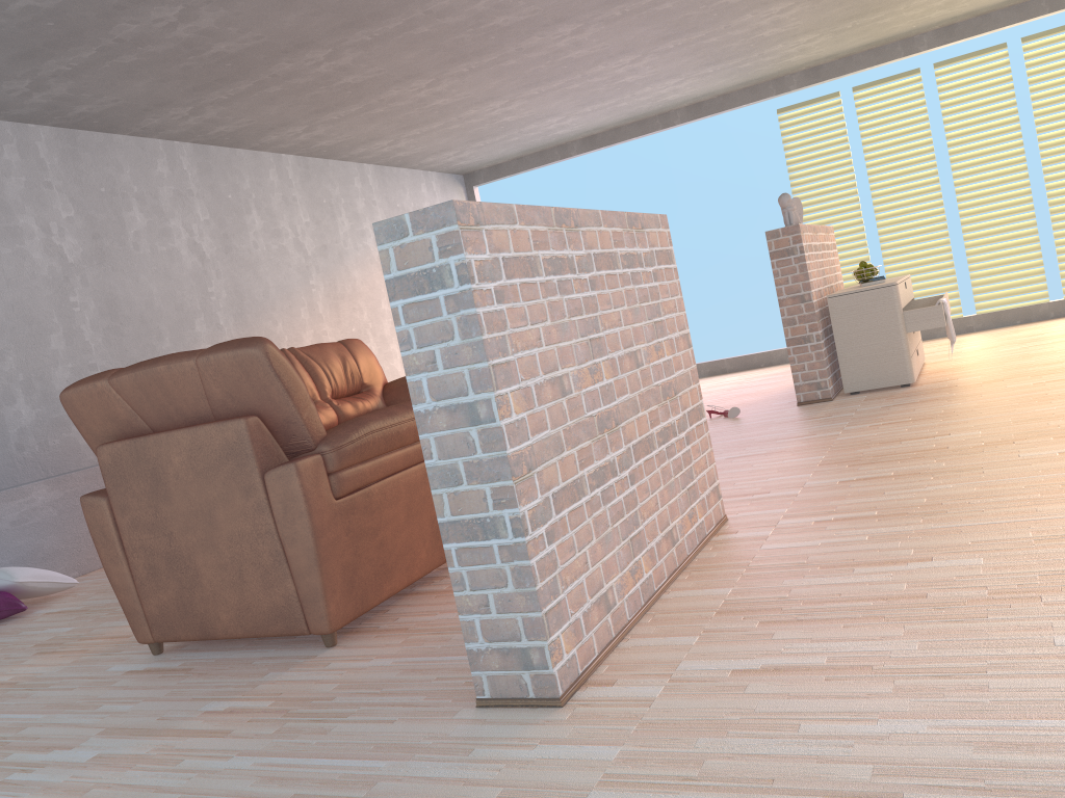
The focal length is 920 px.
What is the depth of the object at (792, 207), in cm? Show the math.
Opposite edges: (784, 192), (793, 225)
Real size ≈ 20.9 cm
Size in the image = √((793 − 784)² + (225 − 192)²) = 34 px
Depth = focal length × real size ÷ size in the image = 920 × 20.9 ÷ 34 = 565.5 cm
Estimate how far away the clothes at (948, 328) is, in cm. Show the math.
Opposite edges: (945, 294), (950, 355)
Real size ≈ 35.7 cm
Size in the image = √((950 − 945)² + (355 − 294)²) = 61 px
Depth = focal length × real size ÷ size in the image = 920 × 35.7 ÷ 61 = 538.4 cm
